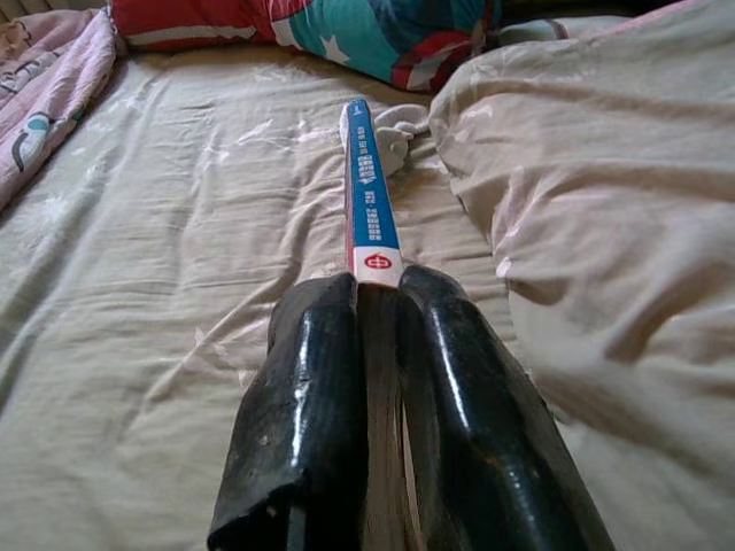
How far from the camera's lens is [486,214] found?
469mm

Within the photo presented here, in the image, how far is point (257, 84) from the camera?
813mm

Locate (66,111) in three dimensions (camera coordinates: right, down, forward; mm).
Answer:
(-512, -280, 786)

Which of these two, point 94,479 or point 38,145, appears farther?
point 38,145

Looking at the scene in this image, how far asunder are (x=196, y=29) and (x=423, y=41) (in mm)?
531

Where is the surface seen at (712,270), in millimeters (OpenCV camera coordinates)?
(217, -2, 280)

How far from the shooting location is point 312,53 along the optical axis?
0.810m

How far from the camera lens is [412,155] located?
0.613 metres

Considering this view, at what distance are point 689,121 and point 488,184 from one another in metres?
0.177

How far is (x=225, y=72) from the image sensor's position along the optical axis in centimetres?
86.0

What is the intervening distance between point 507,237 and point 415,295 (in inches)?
14.11

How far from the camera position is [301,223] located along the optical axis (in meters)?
0.565

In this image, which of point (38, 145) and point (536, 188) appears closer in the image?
point (536, 188)

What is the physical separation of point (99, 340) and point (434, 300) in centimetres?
49.4

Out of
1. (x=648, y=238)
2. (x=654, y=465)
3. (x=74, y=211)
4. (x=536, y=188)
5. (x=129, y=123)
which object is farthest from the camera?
(x=129, y=123)

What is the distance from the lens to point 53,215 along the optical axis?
630mm

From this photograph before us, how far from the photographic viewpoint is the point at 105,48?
90.4 centimetres

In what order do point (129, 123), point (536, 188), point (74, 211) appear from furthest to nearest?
point (129, 123) → point (74, 211) → point (536, 188)

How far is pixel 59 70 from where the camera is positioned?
85.6 cm

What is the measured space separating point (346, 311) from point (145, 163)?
73.1cm

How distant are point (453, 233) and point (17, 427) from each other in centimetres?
46.2

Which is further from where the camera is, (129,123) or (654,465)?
(129,123)

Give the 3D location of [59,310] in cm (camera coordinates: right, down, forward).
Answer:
(-33.9, 4.1, 51.0)
